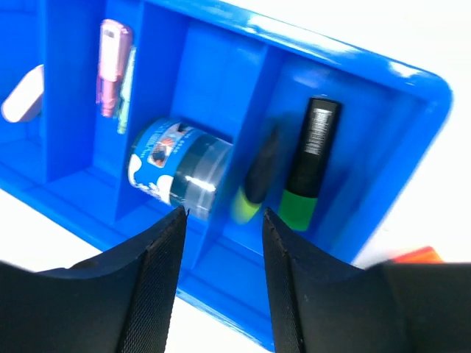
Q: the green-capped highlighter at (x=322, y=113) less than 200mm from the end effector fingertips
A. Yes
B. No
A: A
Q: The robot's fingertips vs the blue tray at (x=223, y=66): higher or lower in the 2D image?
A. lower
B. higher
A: A
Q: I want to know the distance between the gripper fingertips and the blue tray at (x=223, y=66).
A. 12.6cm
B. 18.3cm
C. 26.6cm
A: A
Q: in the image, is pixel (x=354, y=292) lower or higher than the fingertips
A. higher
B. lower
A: B
